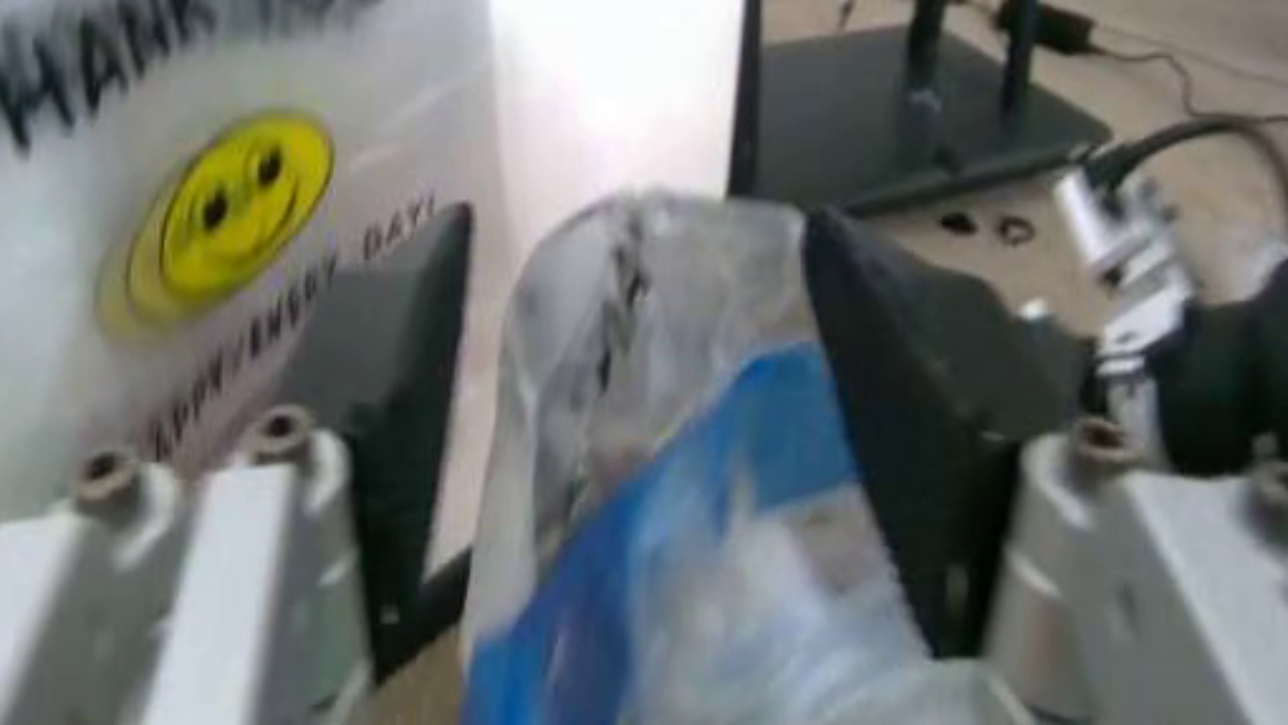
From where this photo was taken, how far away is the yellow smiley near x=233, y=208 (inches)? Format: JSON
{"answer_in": 16.7}
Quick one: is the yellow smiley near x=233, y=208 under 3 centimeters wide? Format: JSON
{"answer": false}
